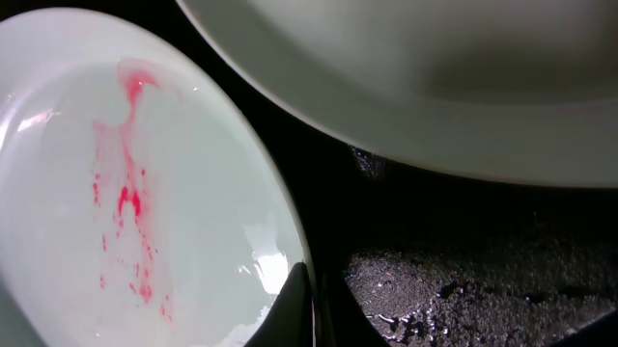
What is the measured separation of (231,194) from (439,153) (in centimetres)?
6.4

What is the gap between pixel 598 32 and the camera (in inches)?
2.54

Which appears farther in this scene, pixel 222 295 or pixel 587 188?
pixel 222 295

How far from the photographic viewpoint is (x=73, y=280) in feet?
0.45

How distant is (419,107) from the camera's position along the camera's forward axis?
0.08 metres

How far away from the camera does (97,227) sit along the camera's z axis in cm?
12.6

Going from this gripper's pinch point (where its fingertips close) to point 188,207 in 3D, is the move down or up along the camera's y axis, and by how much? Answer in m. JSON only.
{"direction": "up", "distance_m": 0.023}

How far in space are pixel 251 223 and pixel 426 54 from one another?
0.07 m

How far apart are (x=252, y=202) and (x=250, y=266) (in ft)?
0.07

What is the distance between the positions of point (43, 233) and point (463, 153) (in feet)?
0.56

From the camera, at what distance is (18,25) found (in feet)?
0.36

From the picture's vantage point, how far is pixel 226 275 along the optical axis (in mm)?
109

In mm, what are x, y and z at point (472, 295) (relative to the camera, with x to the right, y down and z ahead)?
(47, 35, 88)

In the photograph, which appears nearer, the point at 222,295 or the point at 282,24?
the point at 282,24

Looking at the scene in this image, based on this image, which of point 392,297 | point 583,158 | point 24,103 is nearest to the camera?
point 583,158

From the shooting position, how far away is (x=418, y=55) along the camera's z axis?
76mm

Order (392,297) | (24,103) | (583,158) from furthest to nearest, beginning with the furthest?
(24,103) > (392,297) > (583,158)

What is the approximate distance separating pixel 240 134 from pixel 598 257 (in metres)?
0.10

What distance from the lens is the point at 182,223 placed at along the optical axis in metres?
0.11

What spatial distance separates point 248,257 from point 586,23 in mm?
105

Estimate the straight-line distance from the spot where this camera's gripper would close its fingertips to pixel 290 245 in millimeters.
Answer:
13

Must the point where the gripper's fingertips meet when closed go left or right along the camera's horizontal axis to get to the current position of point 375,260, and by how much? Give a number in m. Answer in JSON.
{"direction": "right", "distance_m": 0.021}

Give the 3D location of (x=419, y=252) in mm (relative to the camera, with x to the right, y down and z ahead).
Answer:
(33, 23, 90)

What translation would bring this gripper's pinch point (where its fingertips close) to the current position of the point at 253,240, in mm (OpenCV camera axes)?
(-17, -12, 8)

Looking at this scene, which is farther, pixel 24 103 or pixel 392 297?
pixel 24 103

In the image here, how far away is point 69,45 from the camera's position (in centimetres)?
10.8

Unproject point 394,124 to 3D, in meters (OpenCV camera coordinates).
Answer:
(0.022, -0.012, 0.077)
